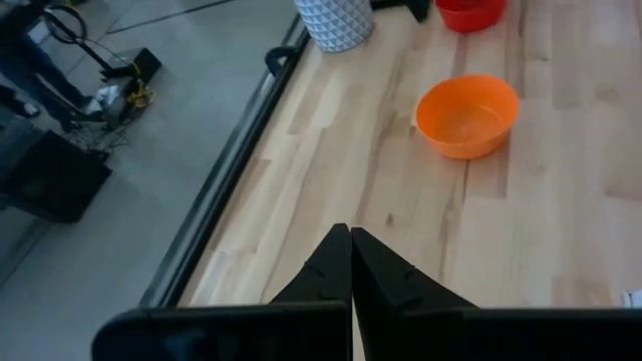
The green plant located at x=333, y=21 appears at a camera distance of 60 centimetres.
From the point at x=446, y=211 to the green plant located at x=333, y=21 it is 42 centimetres.
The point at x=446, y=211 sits 39 centimetres from the camera.
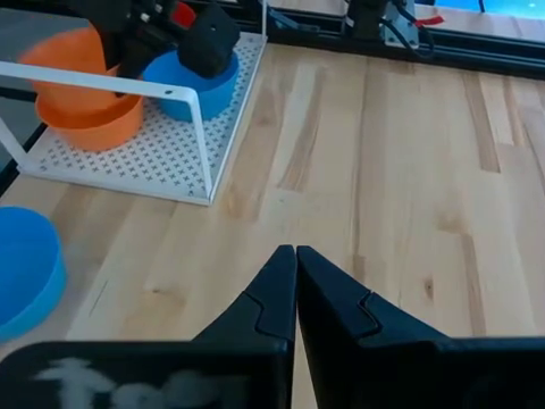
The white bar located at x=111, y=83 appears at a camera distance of 29 centimetres.
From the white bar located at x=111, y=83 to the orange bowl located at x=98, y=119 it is 13 centimetres.
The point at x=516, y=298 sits 34 centimetres from the camera.
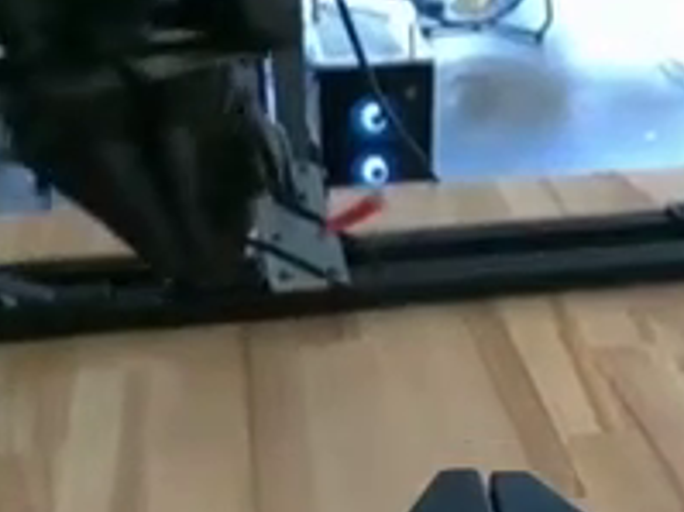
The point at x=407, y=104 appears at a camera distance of 245 centimetres.
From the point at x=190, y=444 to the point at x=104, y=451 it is 5 centimetres.
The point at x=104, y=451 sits 60 centimetres from the camera.
